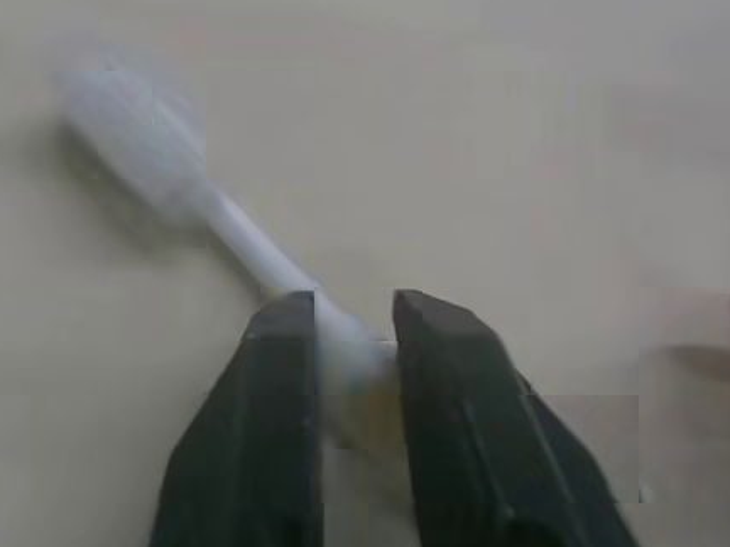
1. Work out how far the spot at pixel (x=51, y=205) is from the camera's viewpoint. [metres]
approximately 0.108 m
2. How far does the spot at pixel (x=152, y=139) lie from the point of view of this shot, in metres?
approximately 0.111 m
3. Give the depth of the spot at pixel (x=245, y=222) relative to the camera. [metres]
approximately 0.111 m
4. Is the spot at pixel (x=592, y=471) nearer to the camera than the spot at pixel (x=666, y=358), or the other way round?
the spot at pixel (x=592, y=471)
